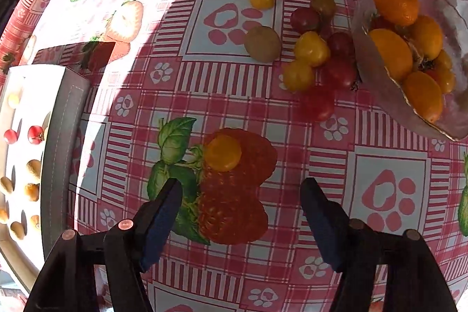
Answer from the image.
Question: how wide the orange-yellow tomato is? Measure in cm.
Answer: about 2.3 centimetres

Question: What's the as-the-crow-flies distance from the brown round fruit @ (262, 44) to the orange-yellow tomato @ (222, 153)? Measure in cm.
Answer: about 7.1 centimetres

